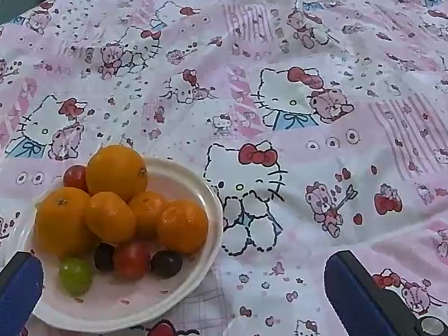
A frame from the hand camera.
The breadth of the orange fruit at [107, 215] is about 4.5cm.
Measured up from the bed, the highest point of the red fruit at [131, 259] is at 1.8cm.
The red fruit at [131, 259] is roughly 2.9cm across.
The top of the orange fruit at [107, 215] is 4.8cm above the bed.
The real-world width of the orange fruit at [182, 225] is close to 4.0cm.
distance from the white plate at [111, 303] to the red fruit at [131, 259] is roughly 4.1cm
